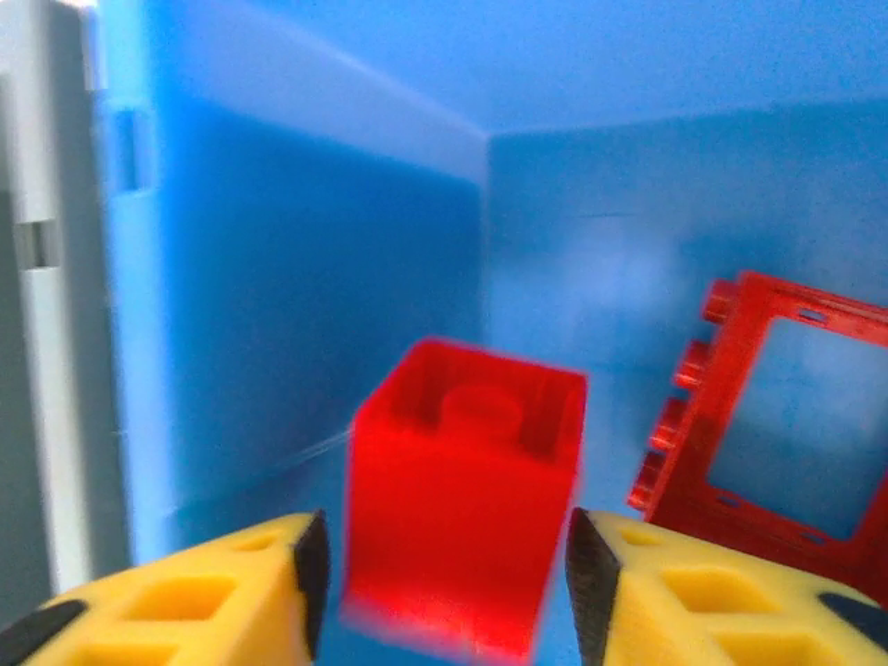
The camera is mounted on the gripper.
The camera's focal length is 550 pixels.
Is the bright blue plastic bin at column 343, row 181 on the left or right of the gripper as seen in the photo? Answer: left
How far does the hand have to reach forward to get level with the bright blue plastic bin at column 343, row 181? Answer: 4.0 centimetres
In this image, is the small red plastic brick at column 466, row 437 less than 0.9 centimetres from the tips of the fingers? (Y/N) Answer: N
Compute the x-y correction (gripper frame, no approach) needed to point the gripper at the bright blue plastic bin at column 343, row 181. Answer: left by 2.0 centimetres; up by 5.3 centimetres
